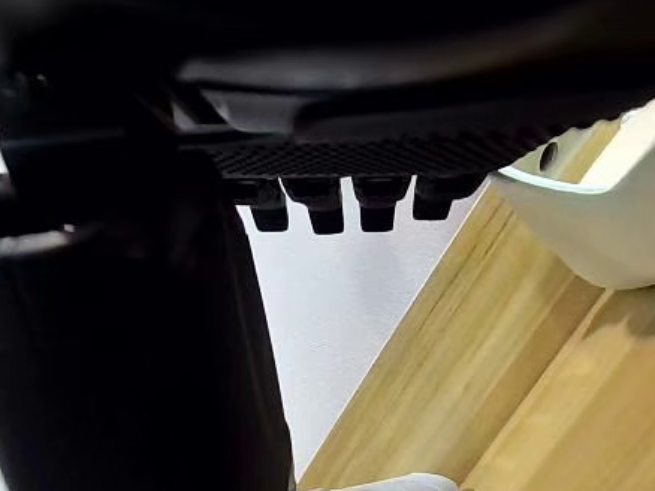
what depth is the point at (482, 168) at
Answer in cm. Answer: ~7.4 centimeters.
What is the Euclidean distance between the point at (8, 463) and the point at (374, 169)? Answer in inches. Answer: ~2.6 inches.
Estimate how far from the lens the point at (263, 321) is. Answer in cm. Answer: ~7.5 centimeters.
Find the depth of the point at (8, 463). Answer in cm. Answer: ~5.4 centimeters.
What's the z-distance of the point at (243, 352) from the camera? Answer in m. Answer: ~0.063 meters.
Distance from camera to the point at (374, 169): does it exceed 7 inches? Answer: No.
